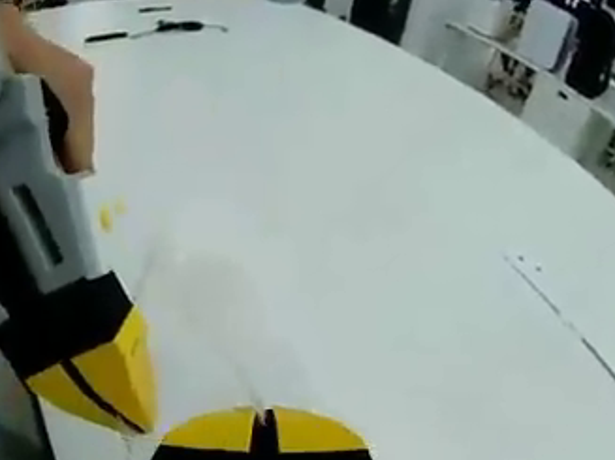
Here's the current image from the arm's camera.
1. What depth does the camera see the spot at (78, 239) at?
It's 0.10 meters away.
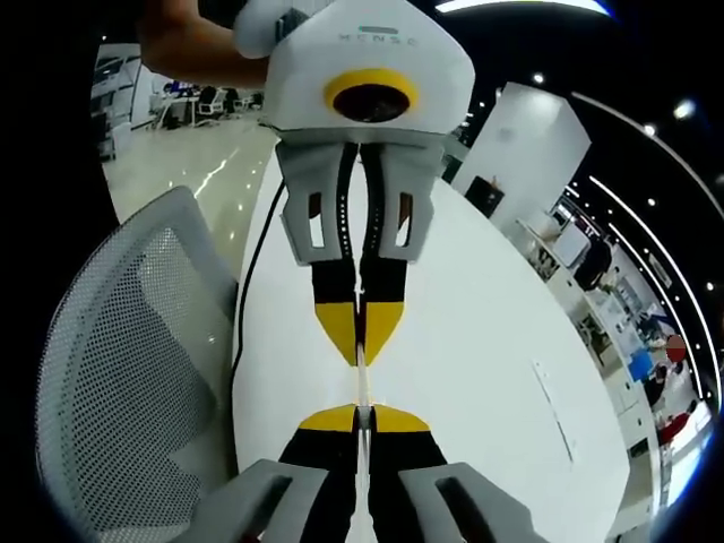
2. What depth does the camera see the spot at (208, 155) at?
It's 2.39 meters away.
